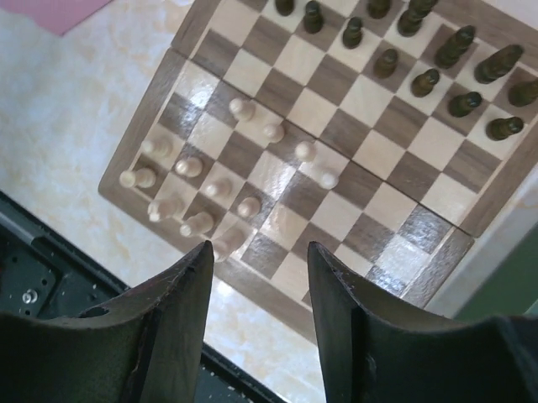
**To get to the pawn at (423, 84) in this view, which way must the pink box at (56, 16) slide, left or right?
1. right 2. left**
1. right

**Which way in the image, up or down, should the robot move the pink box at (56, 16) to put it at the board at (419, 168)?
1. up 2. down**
2. down

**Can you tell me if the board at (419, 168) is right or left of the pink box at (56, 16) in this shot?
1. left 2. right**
2. right

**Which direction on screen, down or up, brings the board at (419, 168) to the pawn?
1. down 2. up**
2. up

